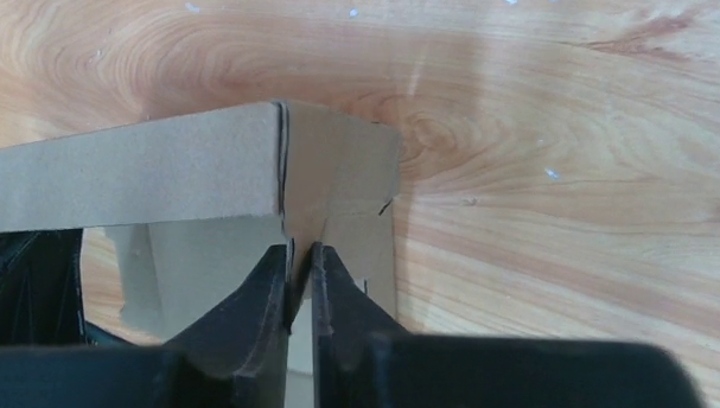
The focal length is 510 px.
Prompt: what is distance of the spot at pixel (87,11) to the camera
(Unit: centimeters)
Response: The spot at pixel (87,11) sits about 21.3cm away.

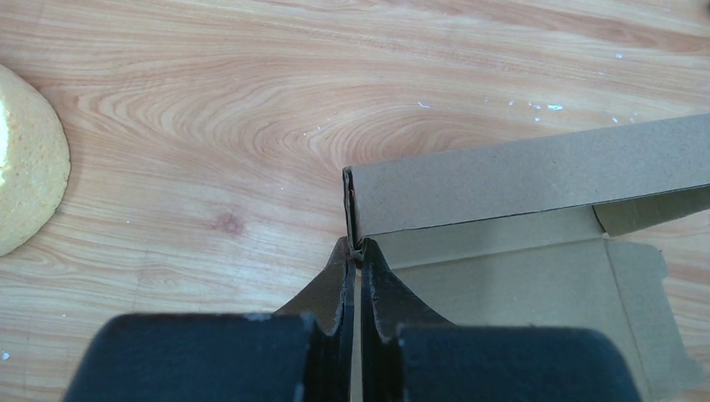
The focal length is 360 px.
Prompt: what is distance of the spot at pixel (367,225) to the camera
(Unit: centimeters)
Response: The spot at pixel (367,225) sits about 10.5cm away.

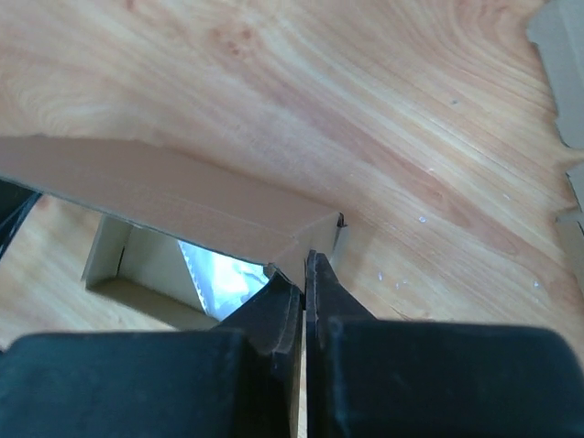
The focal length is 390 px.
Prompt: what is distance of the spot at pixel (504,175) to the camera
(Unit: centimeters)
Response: The spot at pixel (504,175) sits about 20.4cm away.

